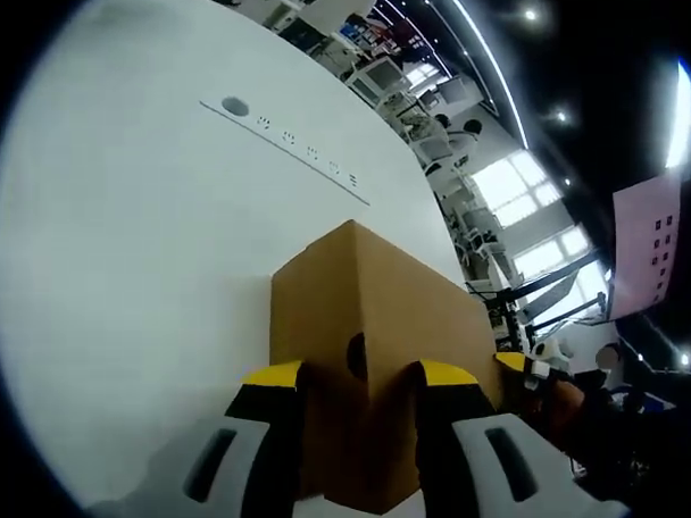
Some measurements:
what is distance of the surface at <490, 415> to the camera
around 5.9 centimetres
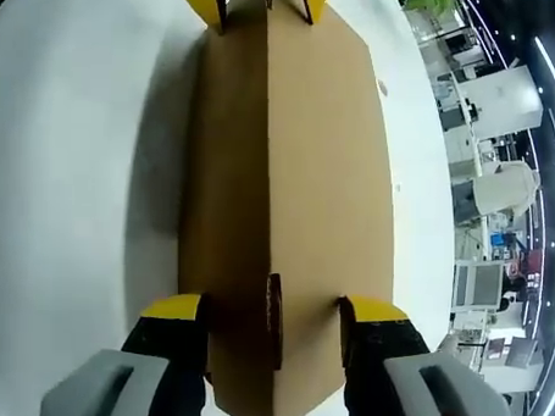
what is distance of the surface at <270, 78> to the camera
around 10.1 centimetres
